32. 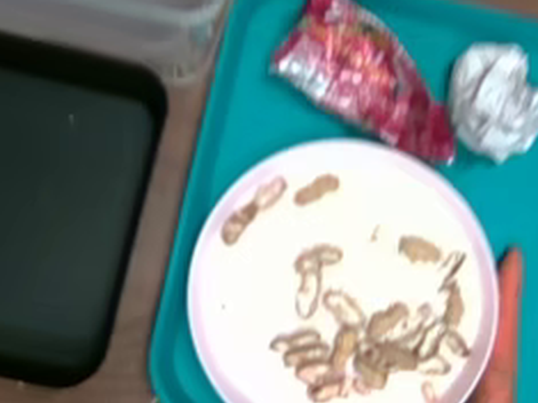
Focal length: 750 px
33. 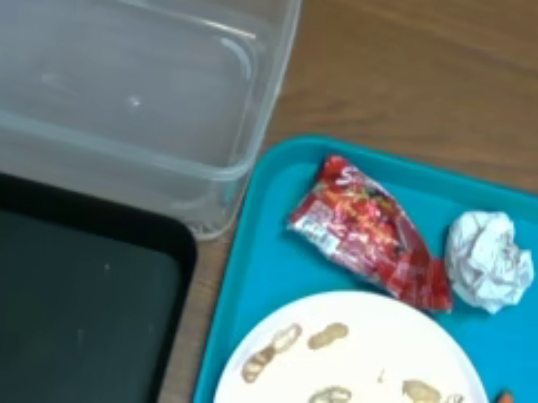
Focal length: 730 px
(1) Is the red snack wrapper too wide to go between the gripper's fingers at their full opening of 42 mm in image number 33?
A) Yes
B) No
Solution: A
